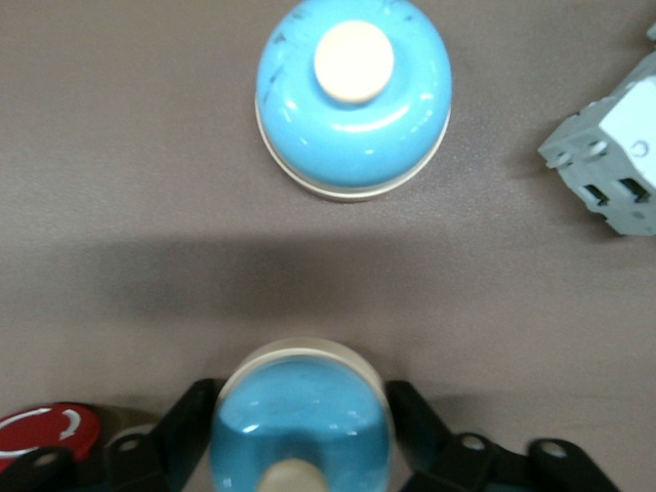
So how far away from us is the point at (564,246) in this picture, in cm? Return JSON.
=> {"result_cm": 13.7}
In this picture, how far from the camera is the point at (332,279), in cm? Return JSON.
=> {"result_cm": 14.2}
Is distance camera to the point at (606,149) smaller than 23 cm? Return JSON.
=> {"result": true}
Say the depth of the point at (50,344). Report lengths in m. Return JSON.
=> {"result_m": 0.148}
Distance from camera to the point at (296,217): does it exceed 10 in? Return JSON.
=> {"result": false}
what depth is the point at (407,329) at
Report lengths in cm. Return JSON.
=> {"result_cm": 14.2}
